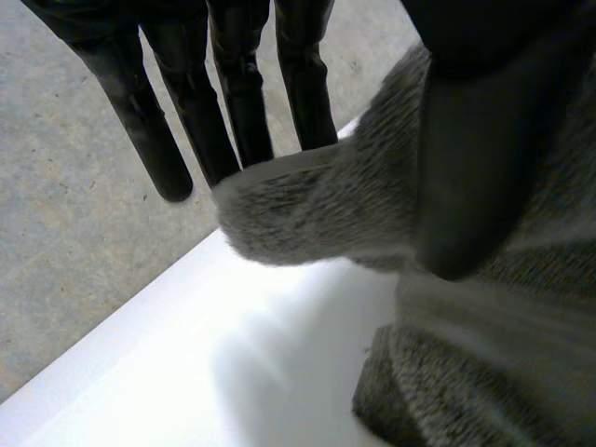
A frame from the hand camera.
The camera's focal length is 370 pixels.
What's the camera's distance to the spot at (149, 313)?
0.42 metres.
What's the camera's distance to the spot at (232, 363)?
0.25 metres.
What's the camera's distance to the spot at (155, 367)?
0.30 metres.
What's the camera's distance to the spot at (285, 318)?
0.26 metres.
